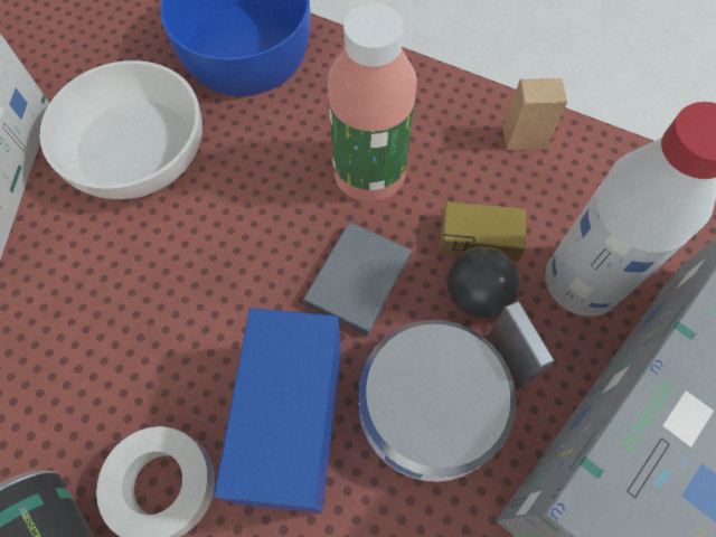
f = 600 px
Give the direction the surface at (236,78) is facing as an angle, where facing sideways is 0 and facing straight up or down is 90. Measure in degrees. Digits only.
6
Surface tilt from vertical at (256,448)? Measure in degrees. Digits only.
90
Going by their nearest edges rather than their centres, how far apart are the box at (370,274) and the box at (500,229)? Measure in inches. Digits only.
0.8
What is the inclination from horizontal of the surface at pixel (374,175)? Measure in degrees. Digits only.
90
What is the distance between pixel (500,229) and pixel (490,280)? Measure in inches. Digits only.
2.1
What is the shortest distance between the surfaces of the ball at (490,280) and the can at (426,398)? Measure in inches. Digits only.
0.5
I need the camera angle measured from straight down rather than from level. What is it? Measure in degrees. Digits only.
24
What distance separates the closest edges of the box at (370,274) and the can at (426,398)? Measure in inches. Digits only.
0.5
